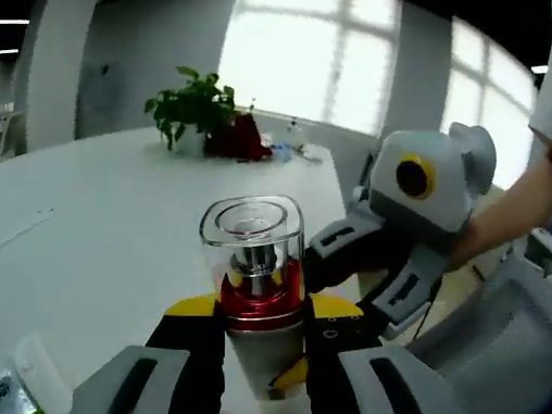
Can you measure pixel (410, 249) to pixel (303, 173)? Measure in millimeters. 792mm.
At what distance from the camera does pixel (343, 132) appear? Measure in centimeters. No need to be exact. 214cm.
